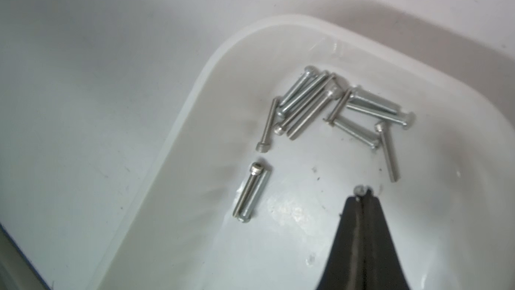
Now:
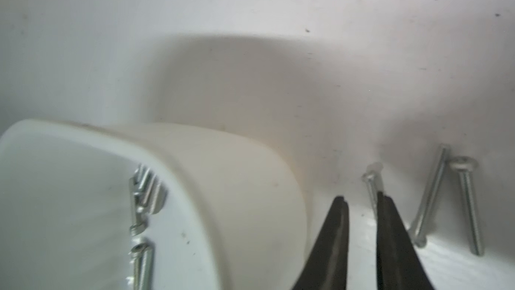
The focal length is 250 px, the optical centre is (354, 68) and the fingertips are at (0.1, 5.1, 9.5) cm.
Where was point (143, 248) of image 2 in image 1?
[262, 168]
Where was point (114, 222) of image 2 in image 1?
[245, 133]
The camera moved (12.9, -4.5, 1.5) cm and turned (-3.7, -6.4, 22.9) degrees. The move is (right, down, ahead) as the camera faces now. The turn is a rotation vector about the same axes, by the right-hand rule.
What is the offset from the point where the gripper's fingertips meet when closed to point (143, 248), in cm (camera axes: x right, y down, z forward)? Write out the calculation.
Match in image 1: (262, 168)
Lens distortion: small
Without the rotation = (262, 168) rotated by (3.7, 6.4, -22.9) degrees = (334, 169)
Shift in x = 334 − 143 = 191 px
Pixels from centre = 334 − 354 = -20 px
Depth = (focal length × move right − pixels from centre × move ahead) / shift = (250 × 12.9 − (-20) × 1.5) / 191 = (3225 − (-30)) / 191 = 3255 / 191 = 17.0 cm
Right of the camera ≈ -14.4 cm
Down from the camera ≈ 11.5 cm
Offset = (right, down, depth) − fingertips = (-14.4, 11.5, 17.0) − (0.1, 5.1, 9.5) = (-14.5, 6.4, 7.5) cm
Between the fingers? no
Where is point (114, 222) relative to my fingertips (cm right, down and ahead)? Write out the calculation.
Match in image 1: (245, 133)
Lens distortion: small
Without the rotation = (245, 133) rotated by (3.7, 6.4, -22.9) degrees = (306, 144)
Shift in x = 306 − 114 = 192 px
Pixels from centre = 306 − 354 = -48 px
Depth = (focal length × move right − pixels from centre × move ahead) / shift = (250 × 12.9 − (-48) × 1.5) / 192 = (3225 − (-72)) / 192 = 3297 / 192 = 17.2 cm
Right of the camera ≈ -16.6 cm
Down from the camera ≈ 10.0 cm
Offset = (right, down, depth) − fingertips = (-16.6, 10.0, 17.2) − (0.1, 5.1, 9.5) = (-16.7, 4.9, 7.7) cm
Between the fingers? no
